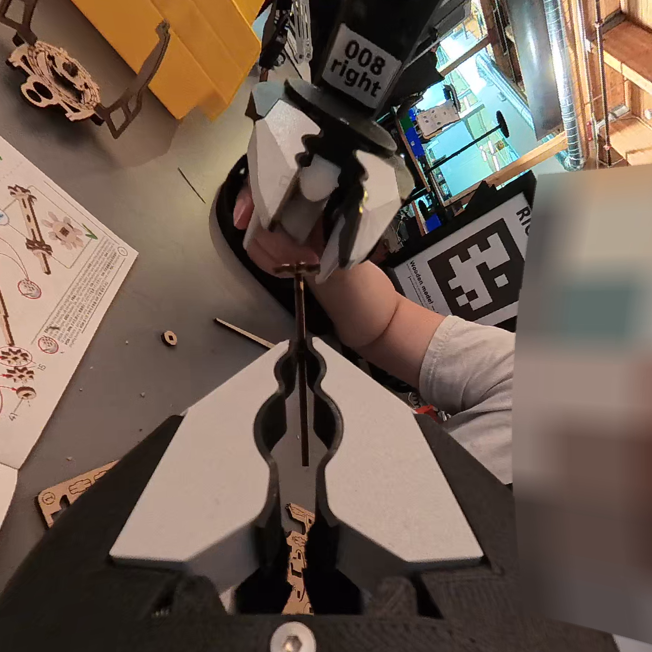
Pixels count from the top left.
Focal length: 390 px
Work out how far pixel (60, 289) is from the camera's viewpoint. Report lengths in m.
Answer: Approx. 0.194 m.
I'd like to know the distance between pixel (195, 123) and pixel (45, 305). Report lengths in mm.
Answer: Approx. 298 mm.
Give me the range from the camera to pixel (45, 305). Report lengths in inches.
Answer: Approx. 7.2 in.
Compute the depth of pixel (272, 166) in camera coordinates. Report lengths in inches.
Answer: Approx. 6.3 in.
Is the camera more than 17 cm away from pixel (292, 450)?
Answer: Yes.
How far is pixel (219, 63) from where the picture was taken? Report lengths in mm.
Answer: Approx. 348 mm.
